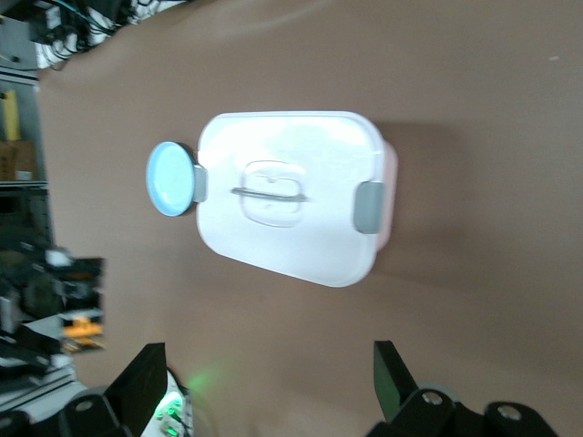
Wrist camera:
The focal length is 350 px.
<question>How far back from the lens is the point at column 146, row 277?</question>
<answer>1.027 meters</answer>
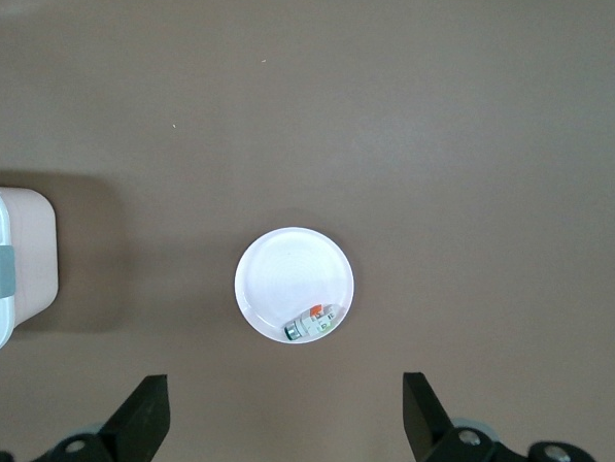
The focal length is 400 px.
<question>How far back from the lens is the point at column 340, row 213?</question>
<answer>0.620 meters</answer>
